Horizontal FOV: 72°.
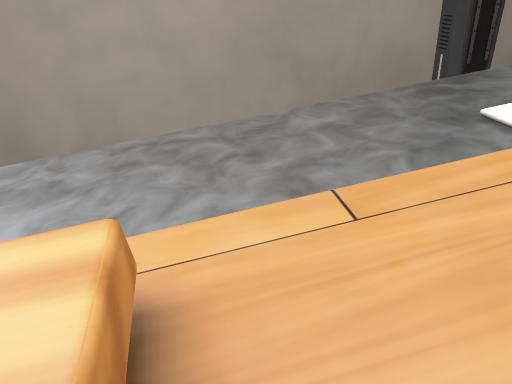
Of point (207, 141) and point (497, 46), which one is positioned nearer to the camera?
point (207, 141)

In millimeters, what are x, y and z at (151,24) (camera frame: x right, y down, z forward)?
(-512, -821, 1717)

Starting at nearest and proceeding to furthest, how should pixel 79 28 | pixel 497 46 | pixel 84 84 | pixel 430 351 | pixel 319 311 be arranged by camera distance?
pixel 430 351
pixel 319 311
pixel 79 28
pixel 84 84
pixel 497 46

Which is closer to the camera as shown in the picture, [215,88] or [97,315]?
[97,315]

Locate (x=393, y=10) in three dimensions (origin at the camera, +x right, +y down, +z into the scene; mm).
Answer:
(760, -1003, 1935)

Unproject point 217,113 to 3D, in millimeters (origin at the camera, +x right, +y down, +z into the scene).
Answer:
(-221, -451, 2012)

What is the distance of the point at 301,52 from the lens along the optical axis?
1941mm

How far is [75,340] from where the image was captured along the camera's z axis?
0.10 m

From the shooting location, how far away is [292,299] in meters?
0.18

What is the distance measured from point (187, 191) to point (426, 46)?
218.3 centimetres

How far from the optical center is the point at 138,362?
6.28 inches

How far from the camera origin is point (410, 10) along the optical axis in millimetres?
1955

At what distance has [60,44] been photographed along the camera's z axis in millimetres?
1677

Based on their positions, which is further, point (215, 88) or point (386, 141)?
point (215, 88)

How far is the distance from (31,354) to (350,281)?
0.14 m

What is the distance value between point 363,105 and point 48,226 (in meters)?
0.47

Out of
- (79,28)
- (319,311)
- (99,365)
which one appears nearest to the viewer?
(99,365)

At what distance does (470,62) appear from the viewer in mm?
1031

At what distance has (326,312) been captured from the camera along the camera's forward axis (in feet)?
0.56

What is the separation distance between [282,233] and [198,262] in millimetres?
55

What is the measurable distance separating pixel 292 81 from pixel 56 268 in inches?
79.27

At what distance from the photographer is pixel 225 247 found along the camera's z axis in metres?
0.22

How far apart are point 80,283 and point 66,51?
6.319 feet
